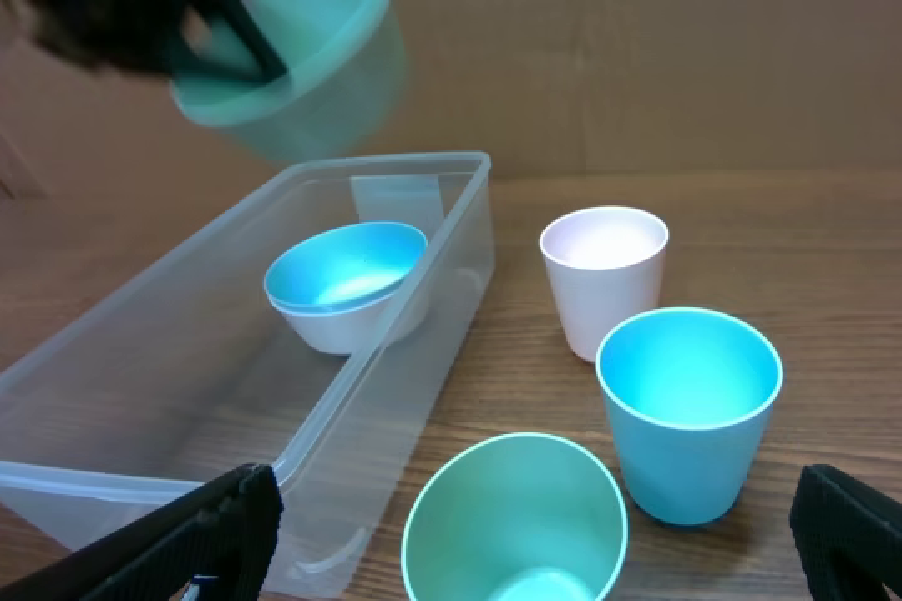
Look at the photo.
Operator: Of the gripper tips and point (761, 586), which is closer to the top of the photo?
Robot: the gripper tips
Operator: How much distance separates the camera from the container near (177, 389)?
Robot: approx. 34.8cm
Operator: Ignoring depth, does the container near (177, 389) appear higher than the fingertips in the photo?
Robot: yes
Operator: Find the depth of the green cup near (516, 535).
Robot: approx. 23.0cm
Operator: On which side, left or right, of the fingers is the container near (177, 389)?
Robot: left
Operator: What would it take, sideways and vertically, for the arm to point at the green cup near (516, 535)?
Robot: left: 0.5cm, then down: 11.6cm
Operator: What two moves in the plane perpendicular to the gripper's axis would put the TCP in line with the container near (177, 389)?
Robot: left: 22.8cm, then down: 12.8cm
